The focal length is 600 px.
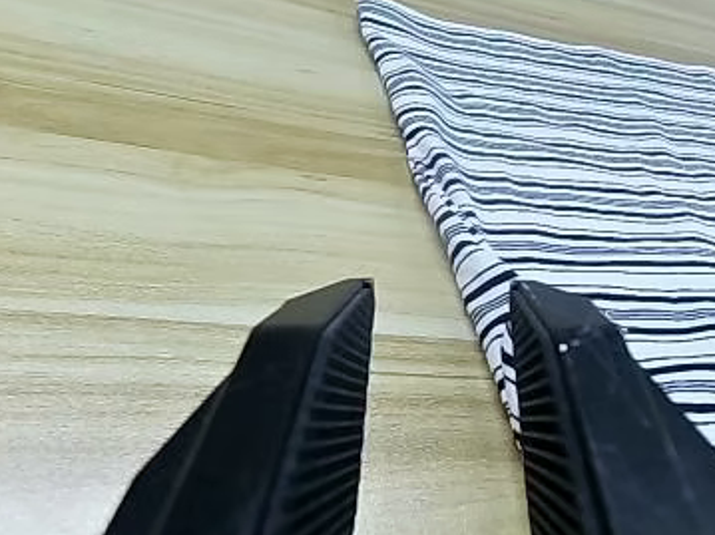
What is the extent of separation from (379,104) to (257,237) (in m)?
0.103

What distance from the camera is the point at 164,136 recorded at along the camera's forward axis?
0.241 meters

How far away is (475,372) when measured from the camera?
0.192 metres

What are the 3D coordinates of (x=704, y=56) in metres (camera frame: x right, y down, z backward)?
(0.251, -0.155, -0.405)

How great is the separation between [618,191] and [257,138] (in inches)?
6.38

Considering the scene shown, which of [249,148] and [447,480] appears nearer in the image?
[447,480]

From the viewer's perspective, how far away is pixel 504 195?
0.825 ft

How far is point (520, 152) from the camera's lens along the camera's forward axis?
0.899ft

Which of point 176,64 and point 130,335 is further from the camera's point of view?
point 176,64

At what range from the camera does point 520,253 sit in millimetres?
229

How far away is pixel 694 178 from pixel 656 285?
95 millimetres

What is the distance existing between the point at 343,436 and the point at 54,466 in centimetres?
10.6

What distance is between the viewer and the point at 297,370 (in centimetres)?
7.1

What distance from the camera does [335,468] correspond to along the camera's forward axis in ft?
0.244

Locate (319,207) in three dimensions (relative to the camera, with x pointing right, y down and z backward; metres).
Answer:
(-0.014, -0.022, -0.231)

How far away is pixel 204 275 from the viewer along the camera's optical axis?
0.661 ft

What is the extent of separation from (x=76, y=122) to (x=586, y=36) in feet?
1.005

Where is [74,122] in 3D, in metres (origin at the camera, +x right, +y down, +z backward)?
(-0.099, -0.052, -0.237)

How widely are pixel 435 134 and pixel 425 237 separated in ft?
0.195

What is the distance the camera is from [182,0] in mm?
308
